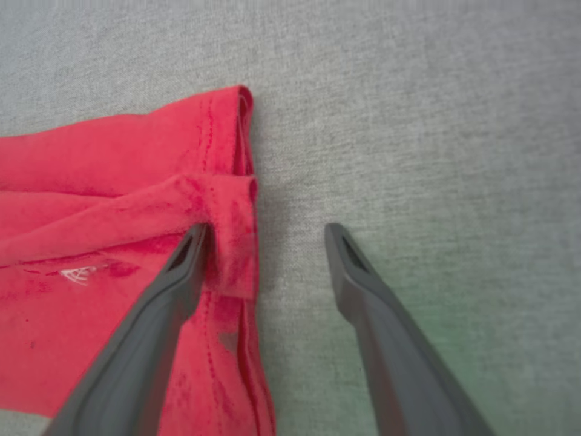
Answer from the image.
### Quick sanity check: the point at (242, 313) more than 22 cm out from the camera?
No.

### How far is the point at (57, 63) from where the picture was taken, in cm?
16.3

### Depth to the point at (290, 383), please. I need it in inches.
4.2

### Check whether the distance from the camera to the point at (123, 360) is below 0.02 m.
No.

